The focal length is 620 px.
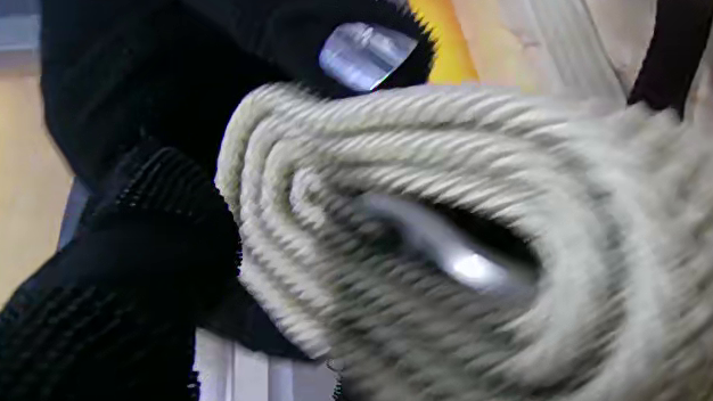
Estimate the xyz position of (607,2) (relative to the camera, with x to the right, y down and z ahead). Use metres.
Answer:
(0.142, -0.111, 0.348)

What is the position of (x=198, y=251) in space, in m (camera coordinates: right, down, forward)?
(-0.021, 0.007, 0.089)

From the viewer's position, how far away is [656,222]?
79 mm

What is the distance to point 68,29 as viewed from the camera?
16.5 cm

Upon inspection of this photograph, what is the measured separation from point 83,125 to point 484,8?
57.0 cm

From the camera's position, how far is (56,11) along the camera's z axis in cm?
16.6

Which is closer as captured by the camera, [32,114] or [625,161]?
[625,161]

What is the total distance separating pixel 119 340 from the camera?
0.237 feet

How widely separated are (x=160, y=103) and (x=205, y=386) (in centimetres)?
36.8

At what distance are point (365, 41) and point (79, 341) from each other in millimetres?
68

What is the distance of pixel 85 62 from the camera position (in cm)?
16.5

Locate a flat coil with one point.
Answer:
[525,247]

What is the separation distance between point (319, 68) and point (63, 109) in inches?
3.39

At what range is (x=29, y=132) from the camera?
70.2 centimetres

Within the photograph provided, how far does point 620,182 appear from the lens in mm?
83

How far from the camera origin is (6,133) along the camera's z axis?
0.703 meters
